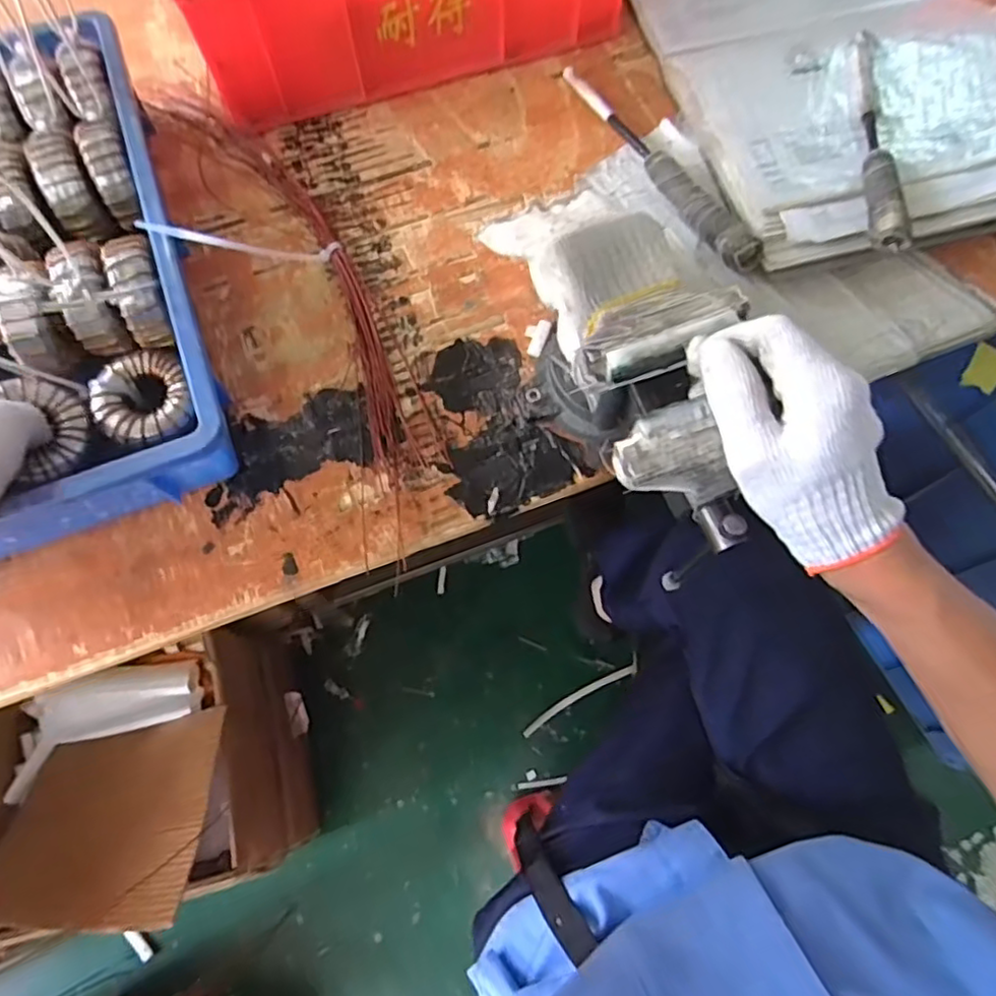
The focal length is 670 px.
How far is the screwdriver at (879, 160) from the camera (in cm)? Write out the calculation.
Edges: (862, 32), (893, 251)
True span across the view ≈ 18.3 cm
Span in pixels = √((893 - 862)² + (251 - 32)²) = 221 px
Depth = focal length · true span / span in pixels = 670 · 18.3 / 221 = 55.5 cm
